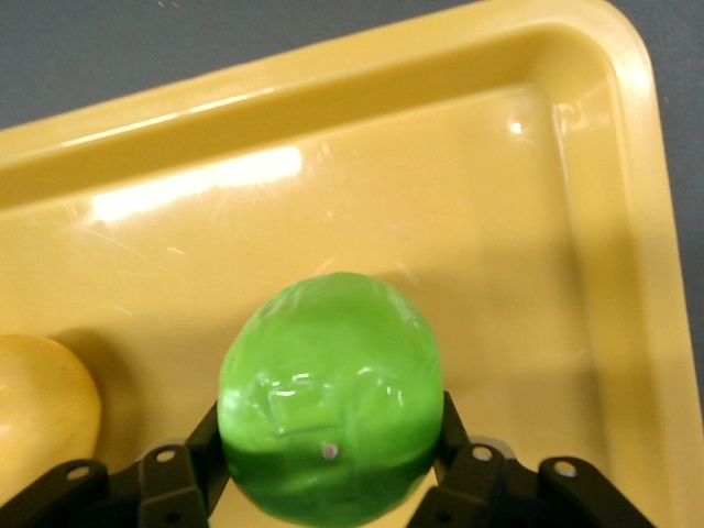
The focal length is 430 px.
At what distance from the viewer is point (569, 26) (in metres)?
0.148

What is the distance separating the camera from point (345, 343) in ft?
0.398

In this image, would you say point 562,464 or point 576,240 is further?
point 576,240

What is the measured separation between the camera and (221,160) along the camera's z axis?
0.189m

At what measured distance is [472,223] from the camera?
178 mm

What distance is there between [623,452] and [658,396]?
3.6cm

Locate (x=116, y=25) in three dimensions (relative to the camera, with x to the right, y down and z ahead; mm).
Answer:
(-102, -103, 180)

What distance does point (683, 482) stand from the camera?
0.526ft

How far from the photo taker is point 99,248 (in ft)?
0.636

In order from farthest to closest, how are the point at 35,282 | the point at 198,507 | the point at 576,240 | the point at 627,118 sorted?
the point at 35,282, the point at 576,240, the point at 627,118, the point at 198,507

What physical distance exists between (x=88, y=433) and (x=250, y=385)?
115mm

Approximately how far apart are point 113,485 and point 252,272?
3.87 inches

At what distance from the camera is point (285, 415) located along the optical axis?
118 millimetres

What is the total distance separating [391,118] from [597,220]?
9.2cm

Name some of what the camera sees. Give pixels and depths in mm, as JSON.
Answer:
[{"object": "apple", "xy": [330, 411], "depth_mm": 117}]

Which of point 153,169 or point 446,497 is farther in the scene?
point 153,169

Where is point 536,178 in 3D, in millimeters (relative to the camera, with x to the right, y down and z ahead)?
(74, -36, 173)

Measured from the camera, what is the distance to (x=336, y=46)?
0.514ft
